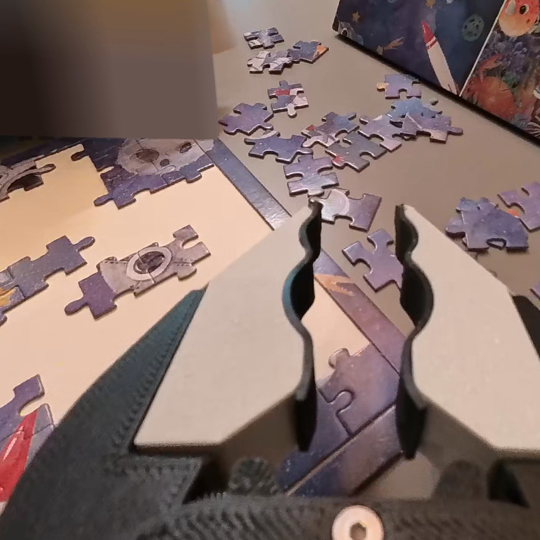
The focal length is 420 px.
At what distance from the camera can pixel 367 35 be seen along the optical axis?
0.331 metres

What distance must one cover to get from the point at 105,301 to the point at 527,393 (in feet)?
0.686

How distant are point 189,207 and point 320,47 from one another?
7.93 inches

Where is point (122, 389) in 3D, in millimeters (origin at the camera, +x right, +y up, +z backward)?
(-24, -20, -80)

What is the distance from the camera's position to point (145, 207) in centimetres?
27.2

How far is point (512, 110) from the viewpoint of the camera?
245mm

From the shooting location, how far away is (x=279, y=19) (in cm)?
39.9

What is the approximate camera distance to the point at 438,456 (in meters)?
0.071

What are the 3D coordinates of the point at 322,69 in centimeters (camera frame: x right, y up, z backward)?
(4.6, 16.7, -33.5)

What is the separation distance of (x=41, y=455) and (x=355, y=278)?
0.161 meters

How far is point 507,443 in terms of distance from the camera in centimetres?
5.9

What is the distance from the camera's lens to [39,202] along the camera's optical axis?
0.293 meters

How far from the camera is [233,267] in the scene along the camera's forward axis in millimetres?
106

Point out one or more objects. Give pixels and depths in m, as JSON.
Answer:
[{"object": "puzzle tray", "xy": [186, 216], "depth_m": 0.261}]
